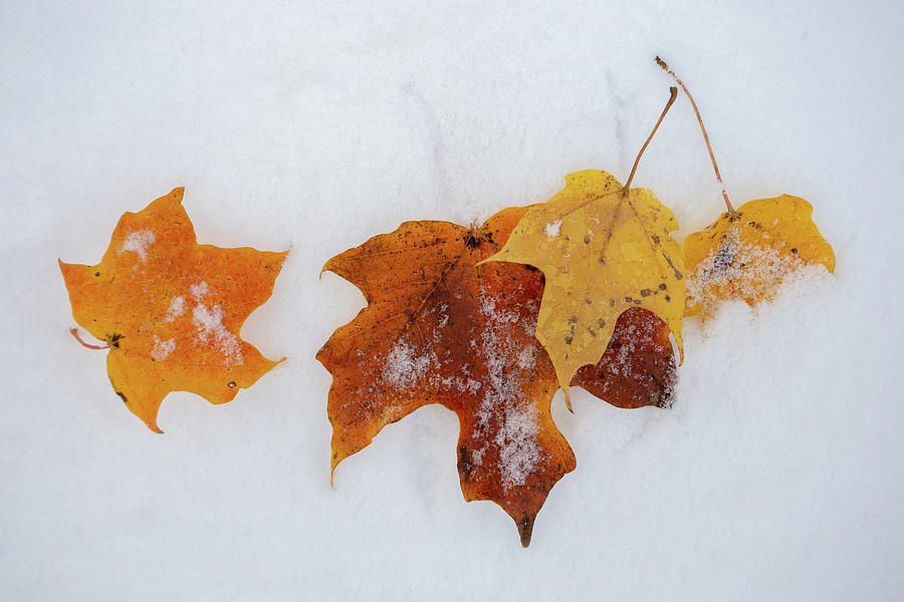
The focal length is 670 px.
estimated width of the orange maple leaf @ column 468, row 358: 0.098 metres
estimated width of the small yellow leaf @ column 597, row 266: 0.056 metres
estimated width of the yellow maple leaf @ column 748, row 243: 0.038 metres
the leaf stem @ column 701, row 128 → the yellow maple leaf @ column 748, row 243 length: 0.038 metres
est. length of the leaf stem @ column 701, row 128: 0.052 metres
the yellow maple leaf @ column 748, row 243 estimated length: 0.074 metres
